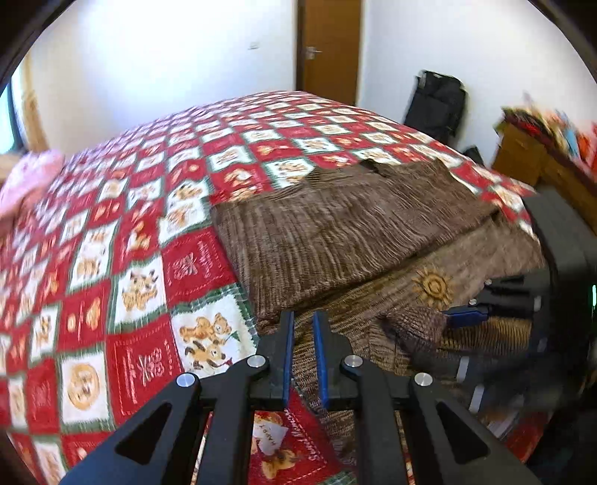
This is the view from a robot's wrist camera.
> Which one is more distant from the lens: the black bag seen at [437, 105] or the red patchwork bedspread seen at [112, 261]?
black bag
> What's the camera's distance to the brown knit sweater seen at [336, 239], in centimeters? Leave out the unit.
24.1
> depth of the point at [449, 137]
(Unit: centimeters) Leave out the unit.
142.1
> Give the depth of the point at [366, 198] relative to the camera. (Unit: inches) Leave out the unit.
11.4
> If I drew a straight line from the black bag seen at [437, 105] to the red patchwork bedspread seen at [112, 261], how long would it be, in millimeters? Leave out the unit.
2030
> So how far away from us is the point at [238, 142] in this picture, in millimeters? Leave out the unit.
440
